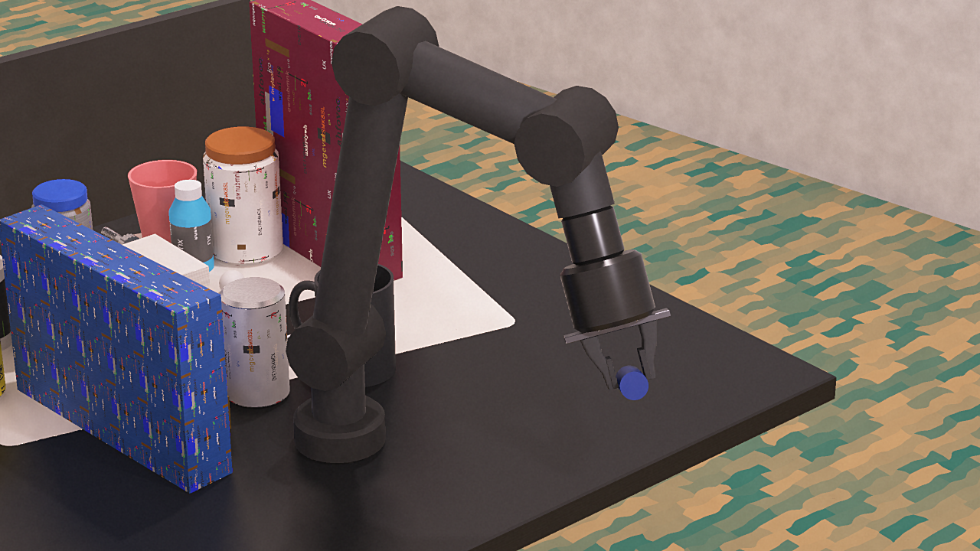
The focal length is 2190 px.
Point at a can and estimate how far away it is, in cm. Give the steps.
Position in the image: (255, 342)
Opposite edges: (250, 277), (261, 408)
Size in pixels = sqrt((261 - 250)^2 + (408 - 277)^2) = 131 px
True size: about 13.4 cm
Depth = focal length * true size / size in pixels = 2190 * 13.4 / 131 = 224.0 cm
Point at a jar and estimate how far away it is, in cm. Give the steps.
Position in the image: (243, 195)
Opposite edges: (238, 127), (247, 264)
Size in pixels = sqrt((247 - 238)^2 + (264 - 127)^2) = 137 px
True size: about 15.8 cm
Depth = focal length * true size / size in pixels = 2190 * 15.8 / 137 = 252.6 cm
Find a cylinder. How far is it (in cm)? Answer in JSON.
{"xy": [632, 383], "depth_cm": 195.4}
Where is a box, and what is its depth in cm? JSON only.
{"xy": [118, 346], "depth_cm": 209.1}
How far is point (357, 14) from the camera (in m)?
5.542
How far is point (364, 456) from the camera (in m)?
2.135
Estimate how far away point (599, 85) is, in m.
5.064
